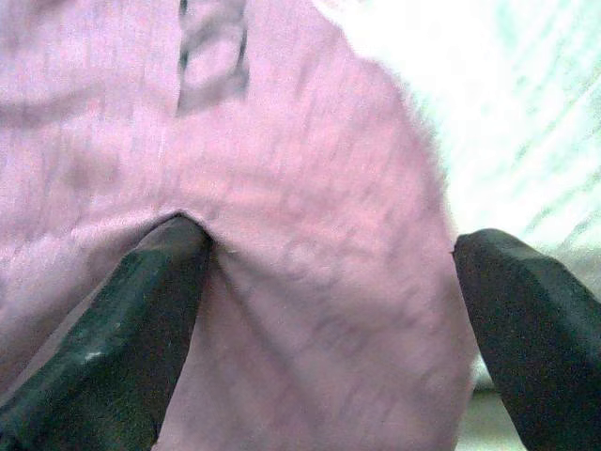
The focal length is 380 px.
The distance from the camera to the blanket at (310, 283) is 9.7 centimetres.
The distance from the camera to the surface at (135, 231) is 8.5 centimetres.
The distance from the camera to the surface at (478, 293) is 9.0 centimetres.
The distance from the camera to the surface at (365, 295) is 10.0 centimetres.
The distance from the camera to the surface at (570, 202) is 18.0 centimetres.
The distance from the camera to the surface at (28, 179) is 9.6 centimetres.
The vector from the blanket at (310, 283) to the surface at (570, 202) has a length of 15.2 centimetres.
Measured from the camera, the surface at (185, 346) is 8.3 centimetres away.
